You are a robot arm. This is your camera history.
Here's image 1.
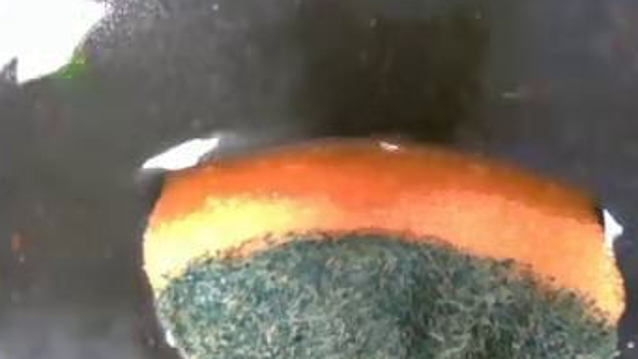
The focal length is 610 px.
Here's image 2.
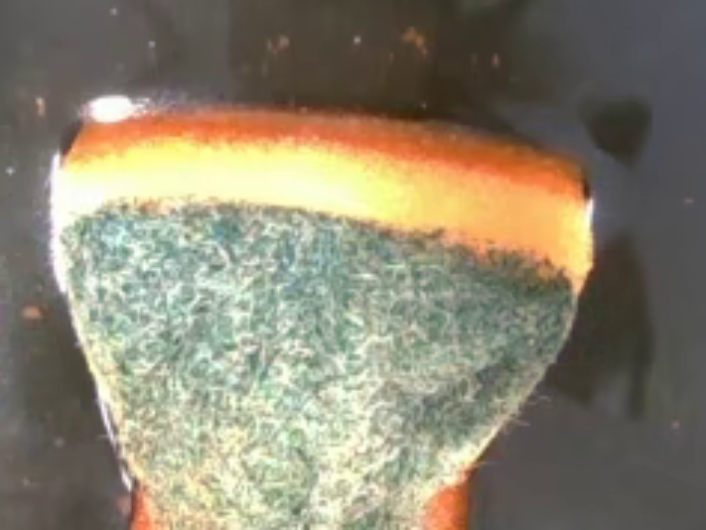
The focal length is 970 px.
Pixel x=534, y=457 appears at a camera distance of 128 mm.
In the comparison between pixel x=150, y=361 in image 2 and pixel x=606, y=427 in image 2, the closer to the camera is pixel x=150, y=361 in image 2.
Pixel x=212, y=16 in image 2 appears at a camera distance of 108 mm.
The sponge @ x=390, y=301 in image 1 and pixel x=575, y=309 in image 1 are 25 mm apart.
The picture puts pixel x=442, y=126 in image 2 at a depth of 113 mm.
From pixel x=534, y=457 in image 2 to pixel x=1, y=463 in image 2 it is 72 mm.
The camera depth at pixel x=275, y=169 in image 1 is 76 mm.
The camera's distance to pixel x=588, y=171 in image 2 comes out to 115 mm.
